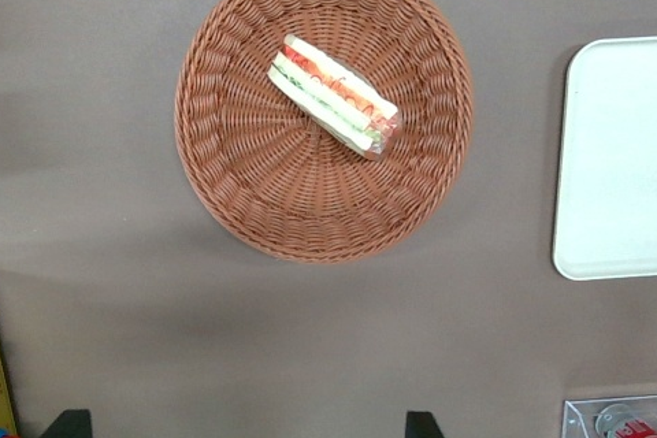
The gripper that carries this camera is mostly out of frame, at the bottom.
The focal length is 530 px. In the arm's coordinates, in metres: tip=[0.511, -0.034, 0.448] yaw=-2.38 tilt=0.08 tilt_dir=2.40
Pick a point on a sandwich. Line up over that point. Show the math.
Sandwich: pixel (333, 96)
Going straight down, the gripper lands at: (277, 200)
Error right in the image ≈ 0.054 m
Error up in the image ≈ 0.107 m
Image right, in the arm's axes = (cos(yaw), sin(yaw)) = (cos(-2.38), sin(-2.38)) = (-0.724, -0.690)
Image up, in the arm's axes = (-sin(yaw), cos(yaw)) = (0.690, -0.724)
Move = error right · image right + error up · image up = 0.054 · (-0.724, -0.690) + 0.107 · (0.690, -0.724) = (0.035, -0.115) m
New position = tip + move = (0.511, -0.034) + (0.035, -0.115) = (0.546, -0.149) m
Distance to move = √(0.035² + (-0.115)²) = 0.120 m
Lined up already (within 0.02 m)? 0.120 ≥ 0.02, so no
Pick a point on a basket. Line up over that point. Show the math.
Basket: pixel (263, 188)
Going straight down, the gripper lands at: (277, 200)
Error right in the image ≈ -0.014 m
Error up in the image ≈ 0.014 m
Image right, in the arm's axes = (cos(yaw), sin(yaw)) = (cos(-2.38), sin(-2.38)) = (-0.724, -0.690)
Image up, in the arm's axes = (-sin(yaw), cos(yaw)) = (0.690, -0.724)
Move = error right · image right + error up · image up = -0.014 · (-0.724, -0.690) + 0.014 · (0.690, -0.724) = (0.020, 0.000) m
New position = tip + move = (0.511, -0.034) + (0.020, 0.000) = (0.531, -0.034) m
Distance to move = √(0.020² + 0.000²) = 0.02000 m
Lined up already (within 0.02 m)? 0.02000 ≥ 0.02, so no
